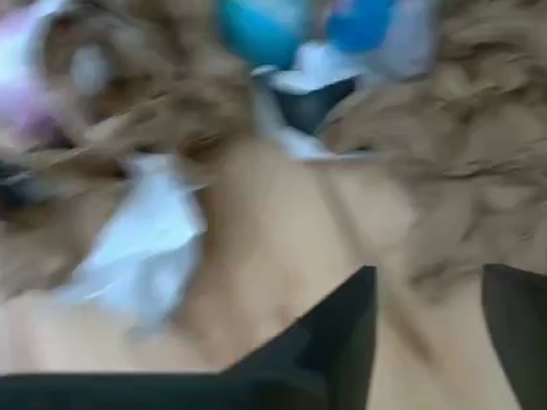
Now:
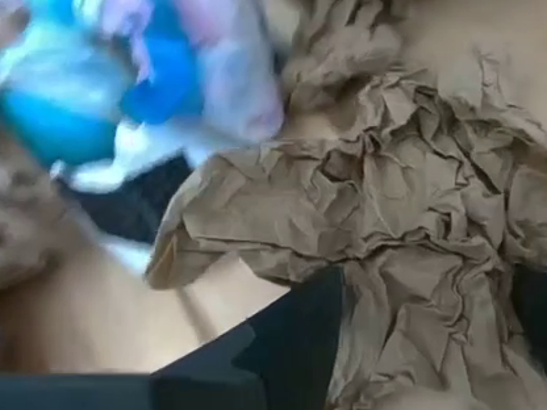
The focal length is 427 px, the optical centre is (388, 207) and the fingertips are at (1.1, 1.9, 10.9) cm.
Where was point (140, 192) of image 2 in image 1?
[316, 96]
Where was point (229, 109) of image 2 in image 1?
[398, 51]
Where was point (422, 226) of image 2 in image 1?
[515, 160]
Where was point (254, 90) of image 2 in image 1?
[420, 40]
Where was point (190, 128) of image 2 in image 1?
[363, 56]
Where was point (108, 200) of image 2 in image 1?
[293, 99]
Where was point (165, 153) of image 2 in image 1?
[345, 72]
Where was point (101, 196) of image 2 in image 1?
[289, 95]
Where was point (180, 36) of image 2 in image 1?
out of view
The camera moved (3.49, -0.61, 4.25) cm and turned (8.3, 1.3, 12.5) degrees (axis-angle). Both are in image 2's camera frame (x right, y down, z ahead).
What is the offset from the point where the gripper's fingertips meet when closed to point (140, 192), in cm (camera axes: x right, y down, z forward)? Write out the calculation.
Match in image 1: (316, 96)
Lens distortion: small
Without the rotation = (316, 96) rotated by (-8.3, -1.3, -12.5) degrees = (293, 178)
Disparity in x = 293 - 140 = 153 px
Pixels from centre = 293 - 388 = -95 px
Depth = (focal length · move right - pixels from centre · move ahead) / disparity = (427 · 3.49 - (-95) · 4.25) / 153 = (1490.23 - (-403.75)) / 153 = 1893.98 / 153 = 12.4 cm
Right of the camera = (x - centre x) · depth / focal length = (140 - 388) · 12.4 / 427 = -7.2 cm
Down from the camera = (y - centre y) · depth / focal length = (192 - 207) · 12.4 / 427 = -0.4 cm
Offset = (right, down, depth) - fingertips = (-7.2, -0.4, 12.4) - (1.1, 1.9, 10.9) = (-8.3, -2.3, 1.5) cm
Between the fingers? no
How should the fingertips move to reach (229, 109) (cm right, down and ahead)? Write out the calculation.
Match in image 1: (398, 51)
Lens distortion: small
Without the rotation = (398, 51) rotated by (-8.3, -1.3, -12.5) degrees = (362, 120)
Disparity in x = 362 - 229 = 133 px
Pixels from centre = 362 - 388 = -26 px
Depth = (focal length · move right - pixels from centre · move ahead) / disparity = (427 · 3.49 - (-26) · 4.25) / 133 = (1490.23 - (-110.5)) / 133 = 1600.73 / 133 = 12.0 cm
Right of the camera = (x - centre x) · depth / focal length = (229 - 388) · 12.0 / 427 = -4.5 cm
Down from the camera = (y - centre y) · depth / focal length = (109 - 207) · 12.0 / 427 = -2.8 cm
Offset = (right, down, depth) - fingertips = (-4.5, -2.8, 12.0) - (1.1, 1.9, 10.9) = (-5.6, -4.7, 1.1) cm
Between the fingers? no
